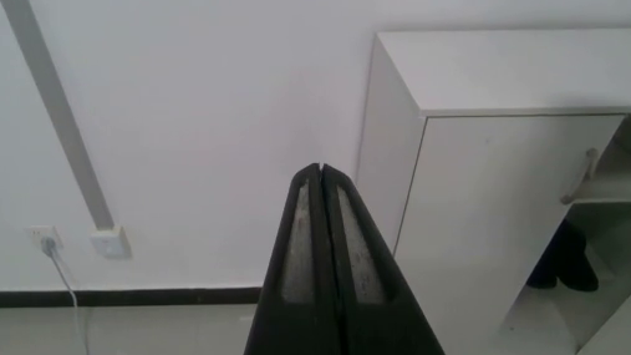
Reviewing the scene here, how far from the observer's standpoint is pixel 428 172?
1.501ft

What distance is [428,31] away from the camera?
1.987ft

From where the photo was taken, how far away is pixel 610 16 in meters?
0.641

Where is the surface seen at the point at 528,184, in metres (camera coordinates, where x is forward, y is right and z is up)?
(0.494, 0.249, -0.009)

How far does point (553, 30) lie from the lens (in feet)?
2.034

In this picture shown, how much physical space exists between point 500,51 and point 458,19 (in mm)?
105

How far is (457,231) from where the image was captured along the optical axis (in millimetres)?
529

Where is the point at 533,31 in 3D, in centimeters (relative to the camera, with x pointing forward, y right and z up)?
(61.2, 31.1, 20.8)

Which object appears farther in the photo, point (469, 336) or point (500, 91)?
point (469, 336)

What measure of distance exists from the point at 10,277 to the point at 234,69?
0.732 m

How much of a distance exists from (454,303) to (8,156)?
0.793m

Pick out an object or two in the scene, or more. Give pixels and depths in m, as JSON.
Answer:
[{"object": "shelf", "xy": [625, 188], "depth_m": 0.635}]

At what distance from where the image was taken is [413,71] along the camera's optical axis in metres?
0.488

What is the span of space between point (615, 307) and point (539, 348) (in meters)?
0.172

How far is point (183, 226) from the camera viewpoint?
0.815m

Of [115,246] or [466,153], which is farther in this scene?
[115,246]

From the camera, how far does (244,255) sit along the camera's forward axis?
0.889 m

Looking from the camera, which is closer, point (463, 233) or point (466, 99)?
point (466, 99)
